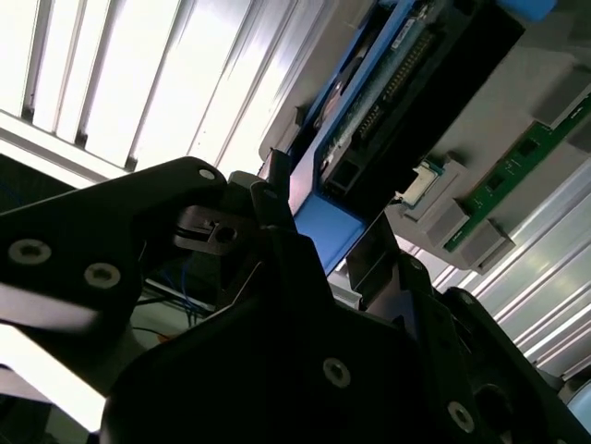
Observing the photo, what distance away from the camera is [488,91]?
0.773 feet

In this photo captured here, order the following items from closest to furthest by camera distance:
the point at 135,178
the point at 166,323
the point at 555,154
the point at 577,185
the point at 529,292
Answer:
the point at 135,178 → the point at 555,154 → the point at 577,185 → the point at 529,292 → the point at 166,323

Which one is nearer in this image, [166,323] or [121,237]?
[121,237]

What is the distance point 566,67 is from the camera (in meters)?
0.227

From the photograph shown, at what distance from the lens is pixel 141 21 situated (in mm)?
233

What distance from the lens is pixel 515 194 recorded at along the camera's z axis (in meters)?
0.273

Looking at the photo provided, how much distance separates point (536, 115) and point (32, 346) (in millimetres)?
287

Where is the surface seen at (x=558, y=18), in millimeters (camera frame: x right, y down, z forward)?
(156, -119, 214)

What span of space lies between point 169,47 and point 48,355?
9.07 inches

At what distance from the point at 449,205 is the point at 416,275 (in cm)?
18.2

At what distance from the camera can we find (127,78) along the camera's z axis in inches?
9.89

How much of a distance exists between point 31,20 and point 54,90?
43 millimetres

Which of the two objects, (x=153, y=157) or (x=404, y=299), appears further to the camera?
(x=153, y=157)

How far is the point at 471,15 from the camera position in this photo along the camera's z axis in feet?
0.300

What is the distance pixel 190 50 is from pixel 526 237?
29.8 centimetres

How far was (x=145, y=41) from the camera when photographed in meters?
0.239

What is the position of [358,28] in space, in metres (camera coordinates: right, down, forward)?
(0.037, -0.112, 0.212)

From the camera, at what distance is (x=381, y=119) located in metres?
0.107

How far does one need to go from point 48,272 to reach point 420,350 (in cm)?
7.2

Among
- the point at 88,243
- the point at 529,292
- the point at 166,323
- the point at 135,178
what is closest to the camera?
the point at 88,243

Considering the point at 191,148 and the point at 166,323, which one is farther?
the point at 166,323

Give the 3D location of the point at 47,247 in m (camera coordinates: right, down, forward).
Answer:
(-0.044, 0.005, 0.064)

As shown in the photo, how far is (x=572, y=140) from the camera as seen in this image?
0.248 metres
